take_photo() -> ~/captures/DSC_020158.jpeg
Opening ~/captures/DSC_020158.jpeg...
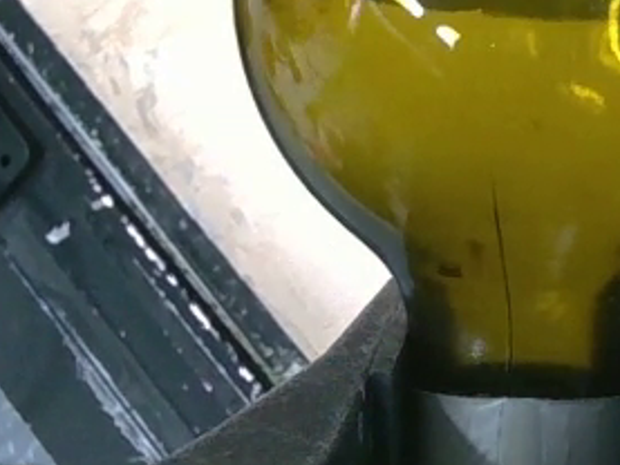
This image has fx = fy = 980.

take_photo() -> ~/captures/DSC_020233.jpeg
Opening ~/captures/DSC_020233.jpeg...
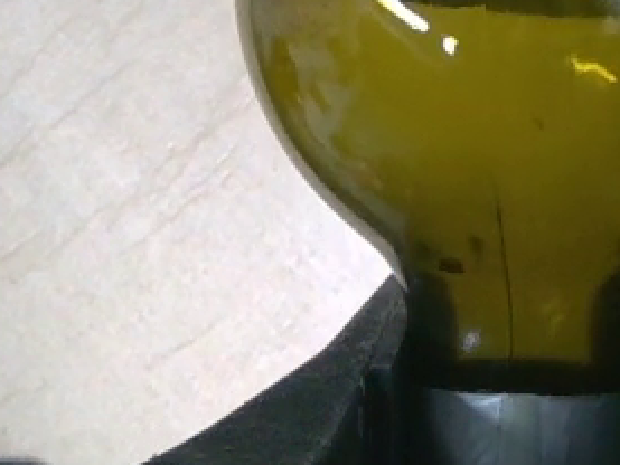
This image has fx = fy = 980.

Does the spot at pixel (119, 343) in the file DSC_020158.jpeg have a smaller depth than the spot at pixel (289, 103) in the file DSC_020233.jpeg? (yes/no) no
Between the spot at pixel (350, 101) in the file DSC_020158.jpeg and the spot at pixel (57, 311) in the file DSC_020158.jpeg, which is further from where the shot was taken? the spot at pixel (57, 311) in the file DSC_020158.jpeg
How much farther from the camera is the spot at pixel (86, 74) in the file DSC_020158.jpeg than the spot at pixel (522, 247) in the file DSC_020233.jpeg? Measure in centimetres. 40.2 cm
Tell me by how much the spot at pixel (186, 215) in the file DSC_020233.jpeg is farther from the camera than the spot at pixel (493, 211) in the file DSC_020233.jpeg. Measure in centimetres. 18.5 cm
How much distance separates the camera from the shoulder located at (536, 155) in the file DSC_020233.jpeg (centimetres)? 9.9 cm
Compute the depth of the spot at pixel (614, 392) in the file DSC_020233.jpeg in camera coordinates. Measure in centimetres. 10.9 cm
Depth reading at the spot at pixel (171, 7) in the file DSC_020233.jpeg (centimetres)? 28.3 cm
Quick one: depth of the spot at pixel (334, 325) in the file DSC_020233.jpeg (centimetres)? 26.6 cm
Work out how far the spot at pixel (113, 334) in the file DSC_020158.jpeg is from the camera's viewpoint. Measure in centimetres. 50.0 cm
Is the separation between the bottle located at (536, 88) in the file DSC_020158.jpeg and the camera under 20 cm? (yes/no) yes
